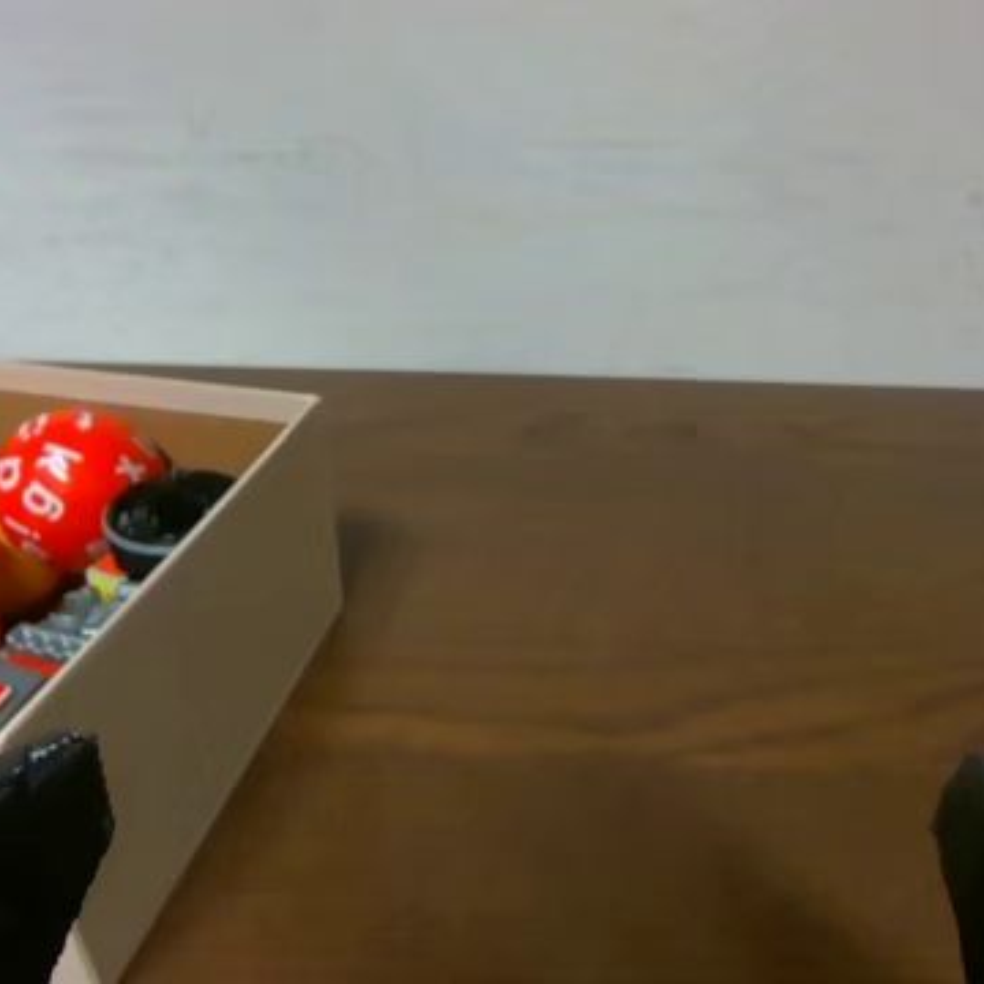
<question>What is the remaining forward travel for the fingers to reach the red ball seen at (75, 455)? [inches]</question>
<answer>~8.7 in</answer>
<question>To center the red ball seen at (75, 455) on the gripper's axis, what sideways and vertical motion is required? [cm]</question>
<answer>16.0 cm left / 5.0 cm down</answer>
